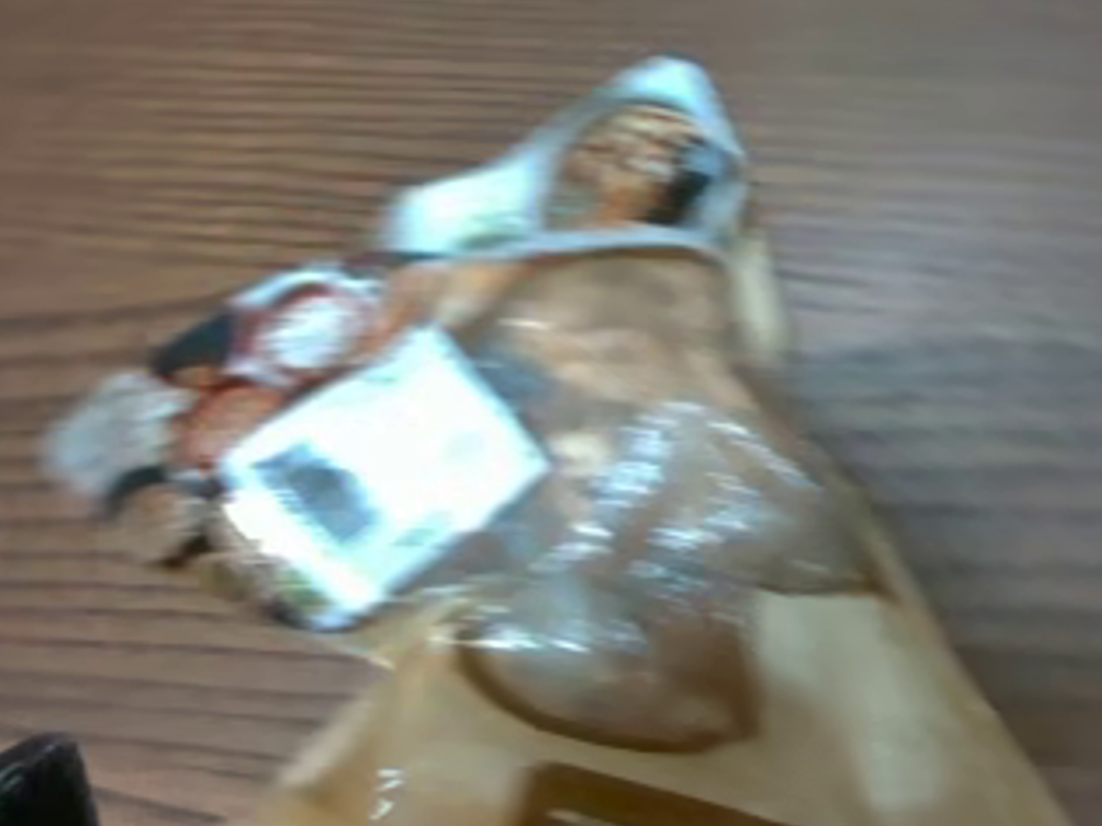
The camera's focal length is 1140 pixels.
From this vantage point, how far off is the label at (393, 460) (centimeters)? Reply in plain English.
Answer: From where the picture was taken, the label at (393, 460) is about 21.8 centimeters away.
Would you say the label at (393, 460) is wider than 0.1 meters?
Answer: No
